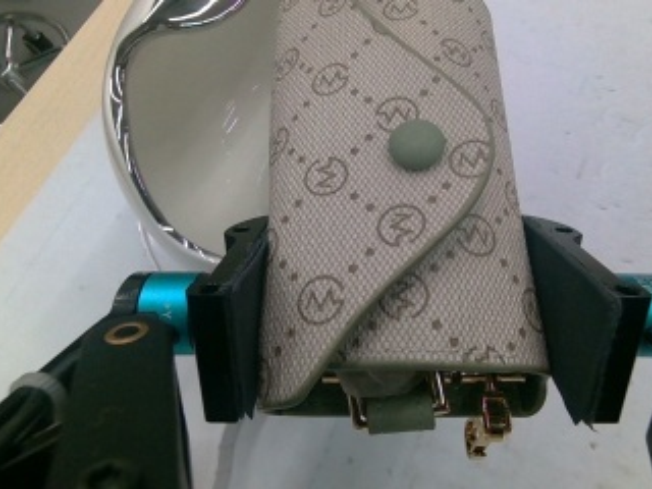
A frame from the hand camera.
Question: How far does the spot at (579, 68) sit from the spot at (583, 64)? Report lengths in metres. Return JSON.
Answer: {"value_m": 0.004}

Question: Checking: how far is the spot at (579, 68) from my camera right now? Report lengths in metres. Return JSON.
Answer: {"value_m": 0.236}

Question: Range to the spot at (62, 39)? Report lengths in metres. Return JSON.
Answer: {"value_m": 1.149}

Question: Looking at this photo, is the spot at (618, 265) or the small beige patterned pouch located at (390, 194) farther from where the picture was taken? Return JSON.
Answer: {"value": "spot at (618, 265)"}

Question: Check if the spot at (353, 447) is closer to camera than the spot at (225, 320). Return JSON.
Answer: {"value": false}

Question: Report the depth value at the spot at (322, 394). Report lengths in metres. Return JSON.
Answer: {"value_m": 0.089}

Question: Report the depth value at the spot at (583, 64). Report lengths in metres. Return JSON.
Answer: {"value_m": 0.237}

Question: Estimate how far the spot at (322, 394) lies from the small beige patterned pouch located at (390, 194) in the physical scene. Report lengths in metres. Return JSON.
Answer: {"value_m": 0.042}

